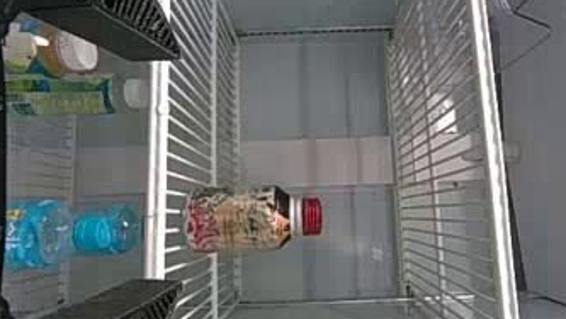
(1) What's the depth to the bottle at (238,219) in centimeters? If it isn't there, say none.
Solution: ~34.7 cm.
(2) how far away is the surface at (344,314) from the surface at (296,307)
(in centimeters)
Solution: ~8.6 cm.
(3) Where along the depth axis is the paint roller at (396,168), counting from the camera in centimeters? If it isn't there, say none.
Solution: none
